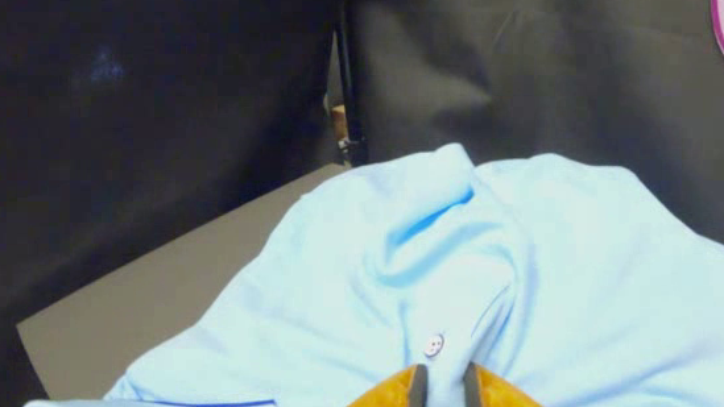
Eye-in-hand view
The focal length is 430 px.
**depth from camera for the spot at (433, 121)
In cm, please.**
38.9 cm

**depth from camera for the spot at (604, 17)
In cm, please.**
28.3 cm

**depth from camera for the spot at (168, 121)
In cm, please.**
27.2 cm

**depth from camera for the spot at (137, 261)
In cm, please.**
29.6 cm

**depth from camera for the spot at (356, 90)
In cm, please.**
39.4 cm

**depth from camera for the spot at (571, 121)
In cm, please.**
34.5 cm

